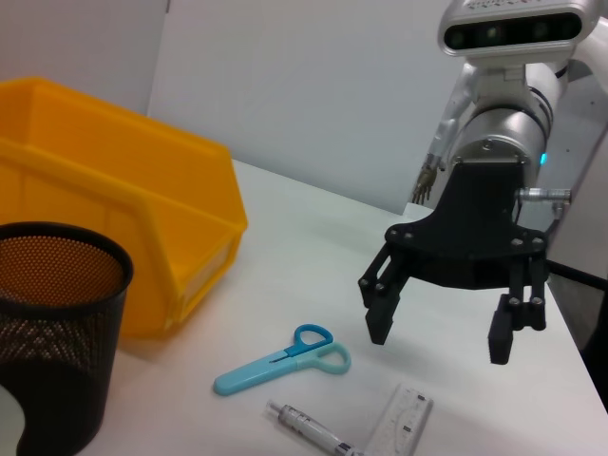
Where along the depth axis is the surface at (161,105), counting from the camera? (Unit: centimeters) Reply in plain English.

Relative to the camera, the surface at (161,105) sits at a depth of 83.6 centimeters.

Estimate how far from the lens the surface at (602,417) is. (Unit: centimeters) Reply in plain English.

The distance between the lens and the surface at (602,417) is 50.5 centimeters.

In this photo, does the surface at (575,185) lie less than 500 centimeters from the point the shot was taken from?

yes

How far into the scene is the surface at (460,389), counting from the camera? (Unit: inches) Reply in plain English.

The surface at (460,389) lies at roughly 19.0 inches from the camera.

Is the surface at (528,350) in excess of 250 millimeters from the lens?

yes

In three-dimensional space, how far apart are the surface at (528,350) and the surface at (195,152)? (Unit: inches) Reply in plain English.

The surface at (528,350) and the surface at (195,152) are 14.8 inches apart.

